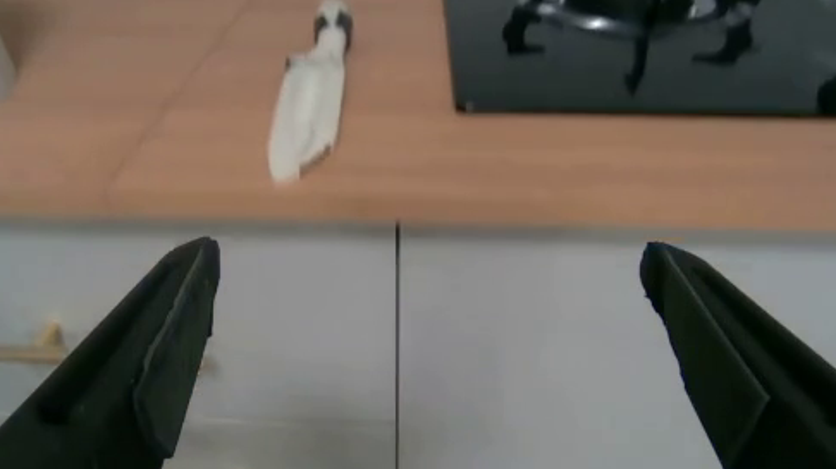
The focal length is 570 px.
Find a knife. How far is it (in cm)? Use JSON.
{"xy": [310, 100], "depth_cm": 33.6}
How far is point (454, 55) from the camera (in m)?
0.390
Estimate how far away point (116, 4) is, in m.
0.477
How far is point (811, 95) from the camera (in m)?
0.371
